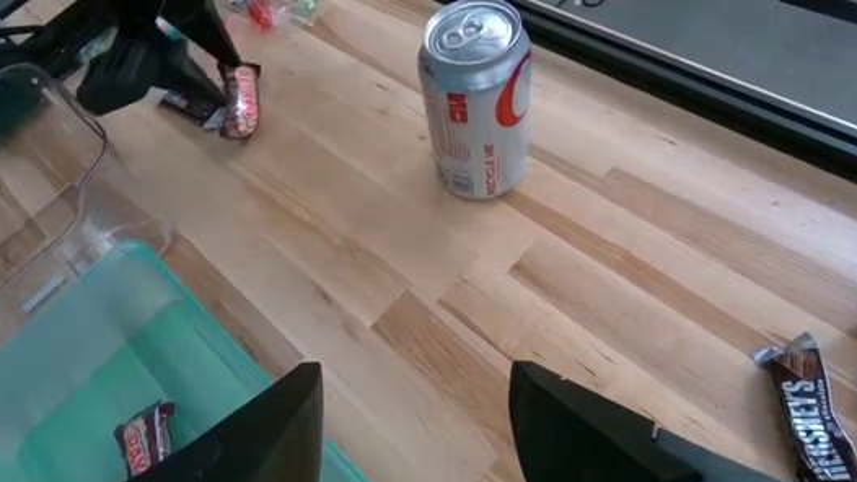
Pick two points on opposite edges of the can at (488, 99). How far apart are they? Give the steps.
Real size ≈ 6.2 cm
Endpoints: (424, 99), (528, 99)
Apparent size = 528 - 424 = 104 px
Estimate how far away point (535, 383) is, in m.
0.092
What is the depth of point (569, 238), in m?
0.363
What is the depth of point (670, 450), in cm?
6.8
